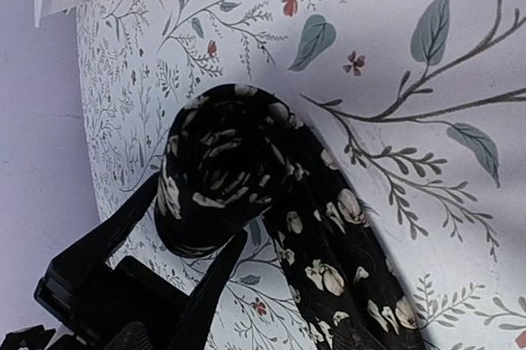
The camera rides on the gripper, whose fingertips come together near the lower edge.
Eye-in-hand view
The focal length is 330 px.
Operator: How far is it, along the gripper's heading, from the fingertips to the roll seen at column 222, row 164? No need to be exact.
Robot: 8 centimeters.
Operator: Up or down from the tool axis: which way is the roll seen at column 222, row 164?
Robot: Up.
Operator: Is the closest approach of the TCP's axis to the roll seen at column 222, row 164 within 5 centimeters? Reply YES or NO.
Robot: YES.
